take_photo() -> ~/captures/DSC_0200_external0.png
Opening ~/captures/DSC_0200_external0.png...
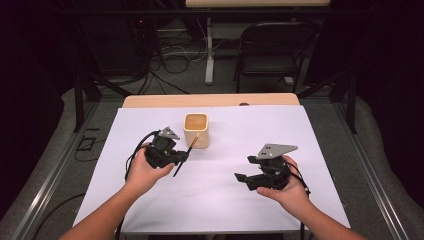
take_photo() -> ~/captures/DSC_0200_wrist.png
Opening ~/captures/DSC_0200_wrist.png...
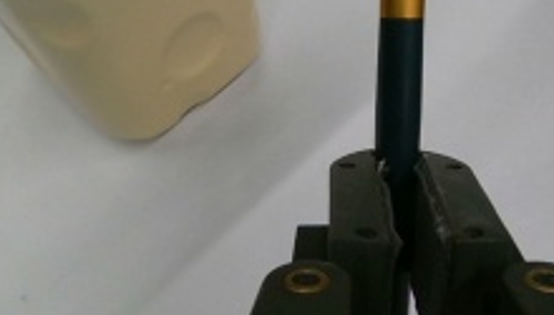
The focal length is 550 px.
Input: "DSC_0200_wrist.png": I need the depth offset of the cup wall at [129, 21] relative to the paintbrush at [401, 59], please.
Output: about 3.5 inches
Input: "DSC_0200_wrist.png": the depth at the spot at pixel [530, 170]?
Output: about 9.0 inches
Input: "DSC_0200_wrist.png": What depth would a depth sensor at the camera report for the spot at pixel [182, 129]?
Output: about 9.6 inches
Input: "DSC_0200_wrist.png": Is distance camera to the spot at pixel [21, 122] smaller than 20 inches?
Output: yes
